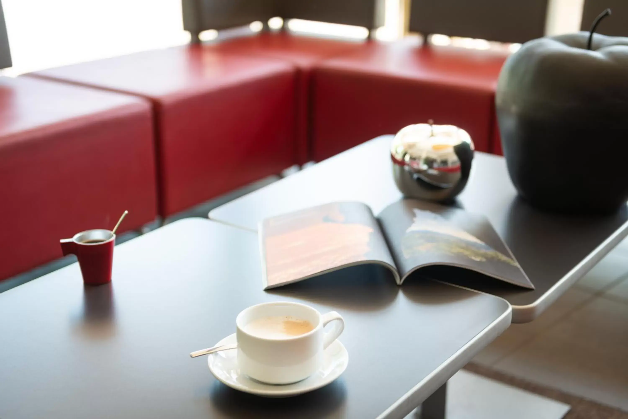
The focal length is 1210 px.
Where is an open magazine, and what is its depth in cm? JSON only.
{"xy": [382, 242], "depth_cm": 169.2}
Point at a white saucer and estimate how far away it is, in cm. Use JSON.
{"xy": [254, 387], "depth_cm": 138.0}
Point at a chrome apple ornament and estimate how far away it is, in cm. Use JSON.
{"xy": [431, 161], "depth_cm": 190.0}
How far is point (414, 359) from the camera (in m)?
1.464
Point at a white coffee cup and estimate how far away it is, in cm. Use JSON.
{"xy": [284, 348], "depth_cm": 136.9}
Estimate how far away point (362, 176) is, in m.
2.097
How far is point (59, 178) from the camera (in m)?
2.454
